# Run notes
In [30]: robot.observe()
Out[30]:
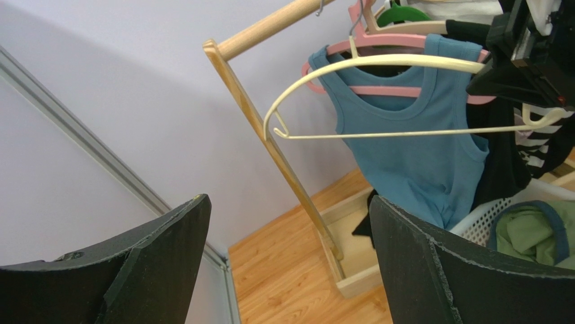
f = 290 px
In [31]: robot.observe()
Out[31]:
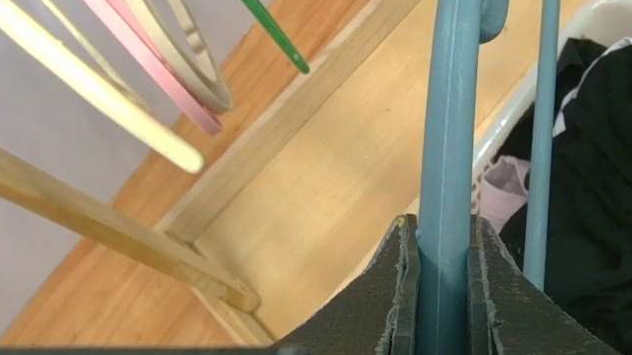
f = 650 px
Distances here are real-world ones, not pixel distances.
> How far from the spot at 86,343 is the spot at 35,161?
0.210 meters
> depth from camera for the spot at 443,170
0.125 meters
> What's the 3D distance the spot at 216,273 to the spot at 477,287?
0.563 meters
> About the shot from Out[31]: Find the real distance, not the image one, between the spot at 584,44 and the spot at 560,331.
0.526 meters
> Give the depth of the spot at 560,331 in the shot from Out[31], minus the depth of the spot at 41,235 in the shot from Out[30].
-0.375 meters
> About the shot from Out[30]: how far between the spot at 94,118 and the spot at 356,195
0.678 meters
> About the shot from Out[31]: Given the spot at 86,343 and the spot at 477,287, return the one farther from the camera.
the spot at 86,343
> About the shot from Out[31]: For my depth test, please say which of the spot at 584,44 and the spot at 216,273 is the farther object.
the spot at 216,273
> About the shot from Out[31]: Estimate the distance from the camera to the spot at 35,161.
0.781 meters
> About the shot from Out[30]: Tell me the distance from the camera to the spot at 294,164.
0.892 meters
